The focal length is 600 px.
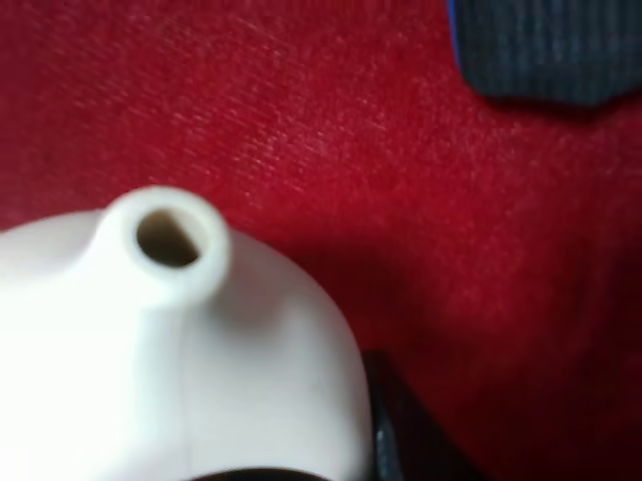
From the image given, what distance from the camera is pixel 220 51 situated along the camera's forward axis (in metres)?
0.148

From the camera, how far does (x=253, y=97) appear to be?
5.92 inches

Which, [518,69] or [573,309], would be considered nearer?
[518,69]

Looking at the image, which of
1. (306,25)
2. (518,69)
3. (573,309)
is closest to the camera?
(518,69)

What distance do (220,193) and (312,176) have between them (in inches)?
0.97

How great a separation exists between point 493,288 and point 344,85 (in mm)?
67

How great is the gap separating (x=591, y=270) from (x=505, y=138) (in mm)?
43

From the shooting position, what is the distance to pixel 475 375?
6.83 inches

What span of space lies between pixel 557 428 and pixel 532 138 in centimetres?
8.6

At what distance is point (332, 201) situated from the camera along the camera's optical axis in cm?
15.8

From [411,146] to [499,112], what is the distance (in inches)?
0.88

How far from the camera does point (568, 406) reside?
0.175 m

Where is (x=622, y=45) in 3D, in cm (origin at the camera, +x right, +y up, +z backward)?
(5.8, 3.8, -11.6)

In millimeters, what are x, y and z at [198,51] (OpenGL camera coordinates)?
(-29, 47, -148)

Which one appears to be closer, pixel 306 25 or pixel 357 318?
pixel 306 25

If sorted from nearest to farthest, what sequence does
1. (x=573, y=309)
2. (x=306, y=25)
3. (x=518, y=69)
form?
(x=518, y=69) < (x=306, y=25) < (x=573, y=309)

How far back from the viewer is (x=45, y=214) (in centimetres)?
16.3

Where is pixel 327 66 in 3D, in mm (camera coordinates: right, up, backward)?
(2, 43, -147)

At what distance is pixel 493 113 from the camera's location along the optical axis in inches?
5.87

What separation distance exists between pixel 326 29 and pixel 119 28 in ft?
0.163

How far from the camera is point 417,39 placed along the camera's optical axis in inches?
5.68

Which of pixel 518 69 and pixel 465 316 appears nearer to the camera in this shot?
pixel 518 69

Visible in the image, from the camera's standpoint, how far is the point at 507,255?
0.528 ft
